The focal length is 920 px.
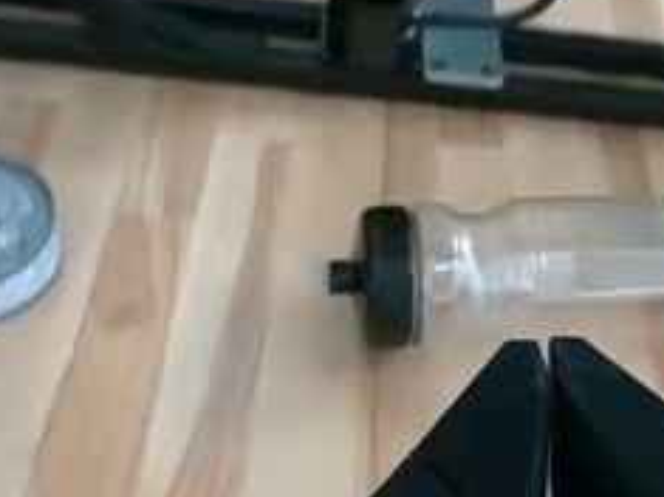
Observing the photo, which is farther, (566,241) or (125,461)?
(566,241)

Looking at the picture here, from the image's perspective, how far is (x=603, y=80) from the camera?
593 mm

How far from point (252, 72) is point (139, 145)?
84 mm

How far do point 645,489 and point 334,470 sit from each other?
1.154 feet

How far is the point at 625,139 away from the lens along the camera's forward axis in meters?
0.570

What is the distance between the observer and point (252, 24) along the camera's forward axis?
1.965 ft

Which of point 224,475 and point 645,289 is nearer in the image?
point 224,475

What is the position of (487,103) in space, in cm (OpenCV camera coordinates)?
(10.0, -9.2, 57.6)

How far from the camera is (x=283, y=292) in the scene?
1.556ft

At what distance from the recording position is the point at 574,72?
23.58 inches

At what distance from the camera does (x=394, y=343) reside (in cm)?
41.5

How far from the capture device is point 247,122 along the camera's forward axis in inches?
22.00

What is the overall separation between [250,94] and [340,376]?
0.211 metres

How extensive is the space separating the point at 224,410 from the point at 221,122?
0.197 metres

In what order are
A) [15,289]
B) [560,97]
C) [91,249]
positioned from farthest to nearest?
1. [560,97]
2. [91,249]
3. [15,289]

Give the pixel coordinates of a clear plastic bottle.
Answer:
[583, 261]

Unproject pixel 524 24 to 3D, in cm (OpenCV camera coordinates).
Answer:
(13.4, -15.6, 62.6)

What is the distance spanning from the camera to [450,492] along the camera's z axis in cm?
6.9
